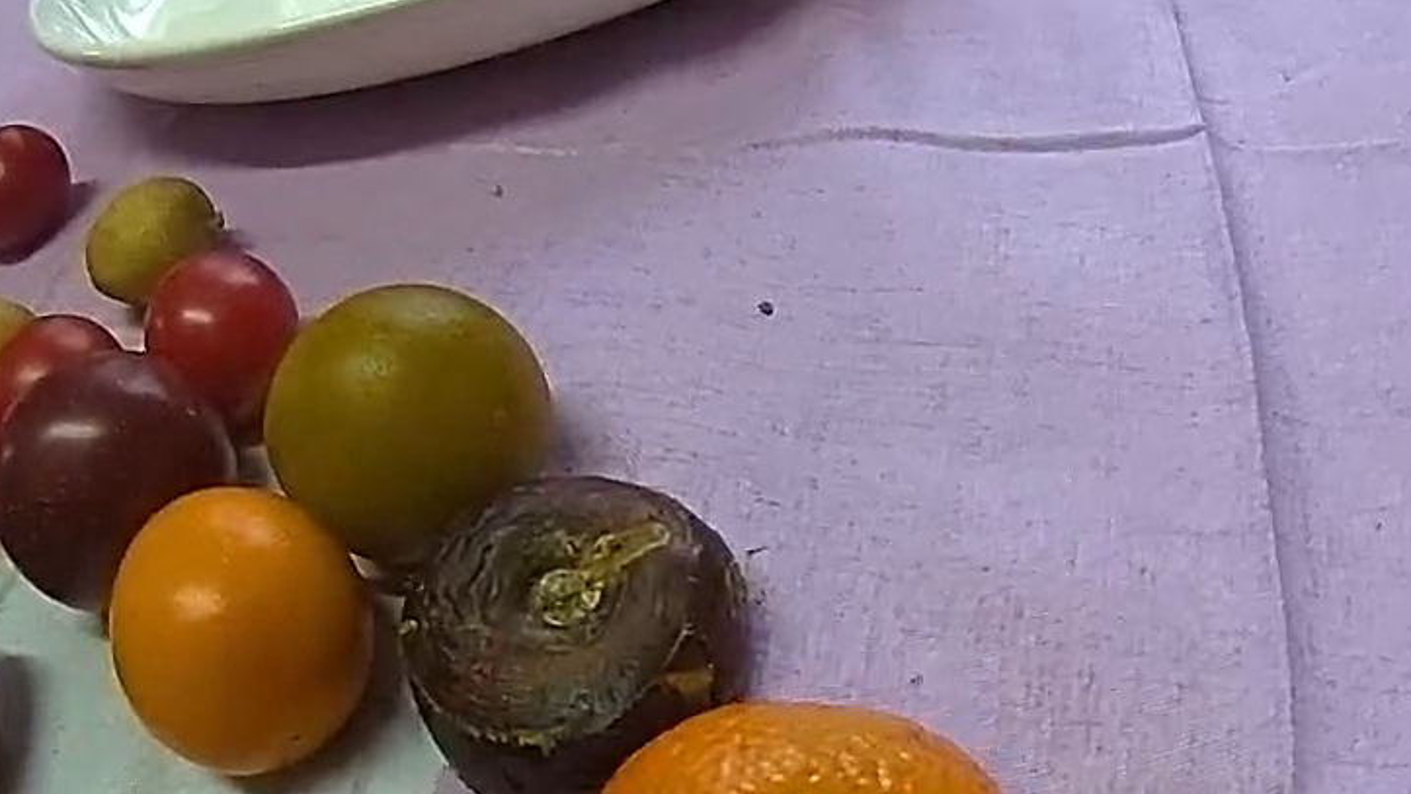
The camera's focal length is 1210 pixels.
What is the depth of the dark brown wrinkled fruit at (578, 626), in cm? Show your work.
Actual size ≈ 3.9 cm
Endpoints: (439, 742), (703, 523)
Size in the image = sqrt((703 - 439)^2 + (742 - 523)^2) = 343 px
Depth = focal length * actual size / size in the image = 1210 * 3.9 / 343 = 13.8 cm
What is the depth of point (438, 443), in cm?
14.5
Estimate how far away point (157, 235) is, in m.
0.196
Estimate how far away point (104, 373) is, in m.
0.151
